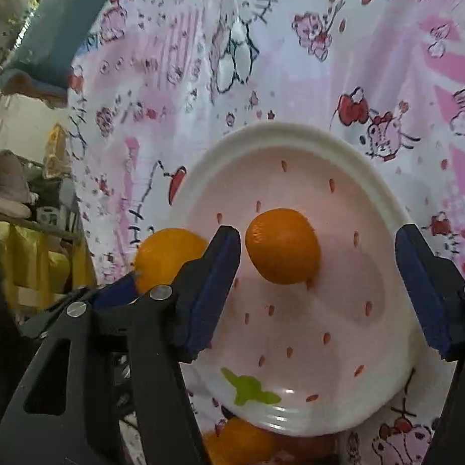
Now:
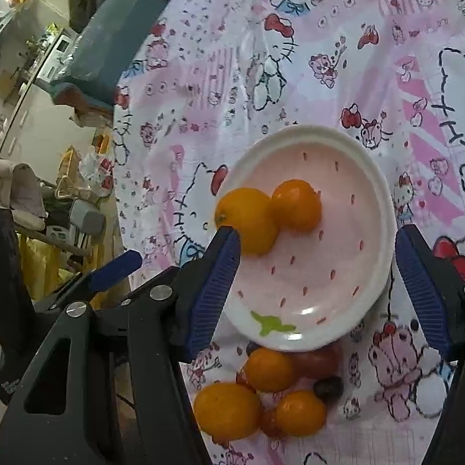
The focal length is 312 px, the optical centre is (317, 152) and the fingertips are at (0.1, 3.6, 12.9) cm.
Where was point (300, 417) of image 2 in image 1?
out of view
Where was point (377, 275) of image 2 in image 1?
[390, 357]
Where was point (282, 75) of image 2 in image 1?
[254, 43]
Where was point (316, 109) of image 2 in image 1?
[300, 92]
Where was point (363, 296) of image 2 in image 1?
[370, 382]
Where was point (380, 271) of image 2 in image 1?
[394, 352]
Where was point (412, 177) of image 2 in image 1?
[453, 221]
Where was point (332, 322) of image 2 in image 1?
[327, 404]
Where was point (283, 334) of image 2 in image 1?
[264, 406]
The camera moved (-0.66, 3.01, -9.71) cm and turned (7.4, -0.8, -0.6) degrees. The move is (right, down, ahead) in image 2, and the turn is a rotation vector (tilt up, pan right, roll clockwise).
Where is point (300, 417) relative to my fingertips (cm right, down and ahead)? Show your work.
Match in image 1: out of view, so can't triangulate
Depth by eye ≈ 16.8 cm
Right of the camera ≈ -1.3 cm
Down from the camera ≈ 19.7 cm
From the fingertips = (right, down, depth) - fingertips = (-1.3, 19.7, 16.8) - (0.1, 3.6, 12.9) = (-1.4, 16.1, 3.9) cm
If I closed now, would that point be between the fingertips? no
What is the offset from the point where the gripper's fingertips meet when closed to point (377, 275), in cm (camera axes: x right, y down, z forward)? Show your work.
Match in image 1: (390, 357)
Lens distortion: too large to triangulate
Depth by eye ≈ 20.0 cm
Right of the camera ≈ 4.1 cm
Down from the camera ≈ 8.5 cm
From the fingertips = (right, down, depth) - fingertips = (4.1, 8.5, 20.0) - (0.1, 3.6, 12.9) = (4.0, 4.9, 7.1) cm
If I closed now, would that point be between the fingertips? no
